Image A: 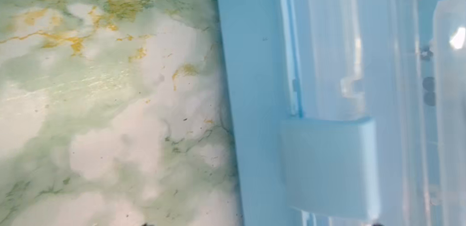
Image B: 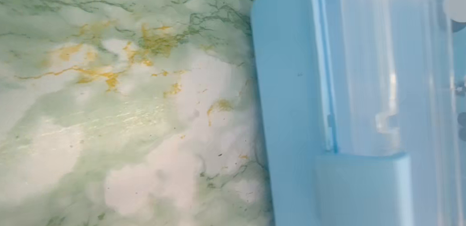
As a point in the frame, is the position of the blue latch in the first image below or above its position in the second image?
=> above
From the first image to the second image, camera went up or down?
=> up
